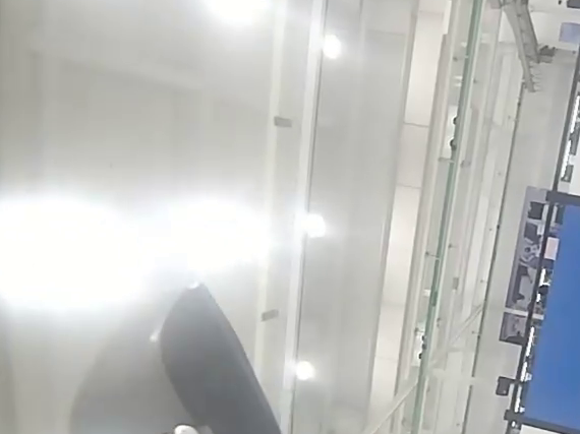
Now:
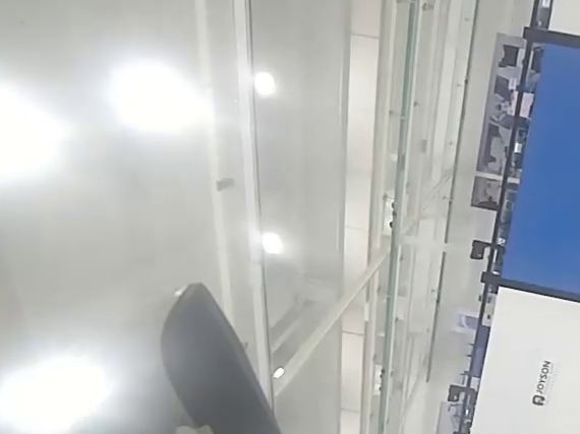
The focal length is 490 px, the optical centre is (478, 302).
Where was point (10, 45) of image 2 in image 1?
[102, 186]
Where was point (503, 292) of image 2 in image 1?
[526, 430]
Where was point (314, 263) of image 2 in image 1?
[343, 392]
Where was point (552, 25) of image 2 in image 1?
[573, 186]
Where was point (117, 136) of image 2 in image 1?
[180, 267]
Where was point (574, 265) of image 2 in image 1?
out of view
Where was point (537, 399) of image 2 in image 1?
out of view
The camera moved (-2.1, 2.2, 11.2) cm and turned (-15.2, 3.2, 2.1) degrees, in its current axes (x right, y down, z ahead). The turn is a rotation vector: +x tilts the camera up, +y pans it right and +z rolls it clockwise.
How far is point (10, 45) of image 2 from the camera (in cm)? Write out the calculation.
Same point in image 1: (102, 186)
Lens distortion: too large to triangulate
Estimated depth ≈ 268.0 cm
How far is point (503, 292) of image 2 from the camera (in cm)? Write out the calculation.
Same point in image 1: (526, 430)
Lens distortion: small
Corrected for the turn = (526, 430) rotated by (15.2, -3.2, -2.1) degrees = (499, 296)
Shift in x = 499 − 503 = -4 px, too small to triangulate
Estimated depth ≈ 331.4 cm
